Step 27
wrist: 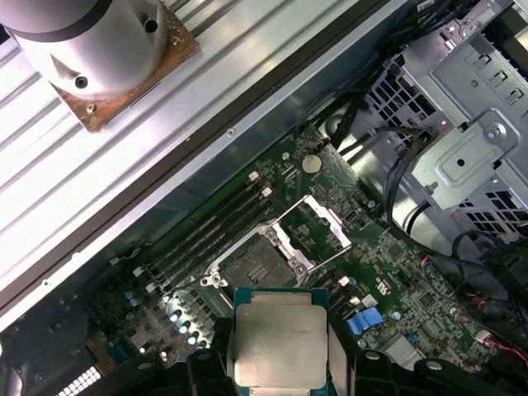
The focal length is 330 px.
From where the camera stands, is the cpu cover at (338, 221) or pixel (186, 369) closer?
pixel (186, 369)
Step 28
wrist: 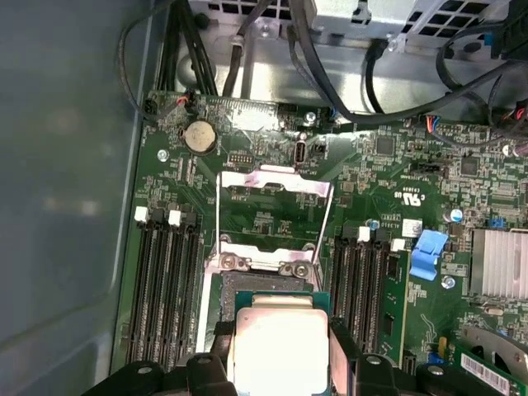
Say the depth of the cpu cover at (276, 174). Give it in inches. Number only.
7
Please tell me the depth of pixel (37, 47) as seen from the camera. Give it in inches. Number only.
5
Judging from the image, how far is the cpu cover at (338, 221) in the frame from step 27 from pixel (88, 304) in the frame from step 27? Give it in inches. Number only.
10
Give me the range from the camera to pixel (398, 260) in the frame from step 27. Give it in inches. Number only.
13
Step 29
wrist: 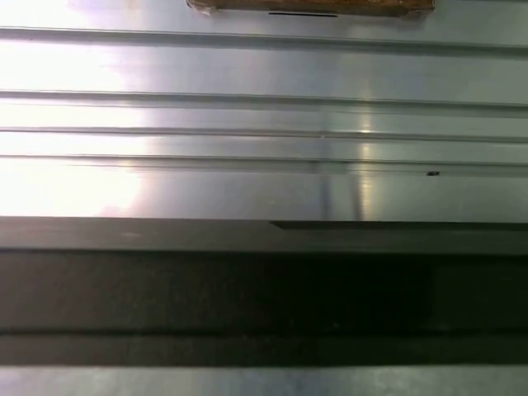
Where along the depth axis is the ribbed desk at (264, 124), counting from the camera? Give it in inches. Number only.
8
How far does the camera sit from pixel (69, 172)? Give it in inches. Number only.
8
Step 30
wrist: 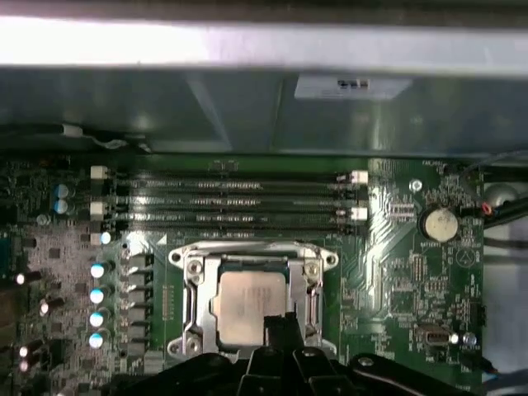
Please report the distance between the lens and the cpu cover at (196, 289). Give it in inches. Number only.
8
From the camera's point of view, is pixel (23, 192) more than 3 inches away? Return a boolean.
True
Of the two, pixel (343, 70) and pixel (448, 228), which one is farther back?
pixel (448, 228)
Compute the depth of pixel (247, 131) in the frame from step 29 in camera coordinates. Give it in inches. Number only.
8
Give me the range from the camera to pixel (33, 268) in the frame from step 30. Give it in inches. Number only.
8
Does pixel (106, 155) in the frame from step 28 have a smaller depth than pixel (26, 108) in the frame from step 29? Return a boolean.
True
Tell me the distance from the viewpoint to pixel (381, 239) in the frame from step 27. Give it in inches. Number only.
13
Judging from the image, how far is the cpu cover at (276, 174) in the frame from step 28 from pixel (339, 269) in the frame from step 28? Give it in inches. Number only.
3
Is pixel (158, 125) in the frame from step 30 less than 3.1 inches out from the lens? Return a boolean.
False
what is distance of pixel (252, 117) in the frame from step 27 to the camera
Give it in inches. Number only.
8
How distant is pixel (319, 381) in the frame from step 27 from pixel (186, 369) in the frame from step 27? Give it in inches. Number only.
3
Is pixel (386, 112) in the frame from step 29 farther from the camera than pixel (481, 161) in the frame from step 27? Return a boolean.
False
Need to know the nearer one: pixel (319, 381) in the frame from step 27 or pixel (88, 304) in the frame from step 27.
pixel (319, 381) in the frame from step 27
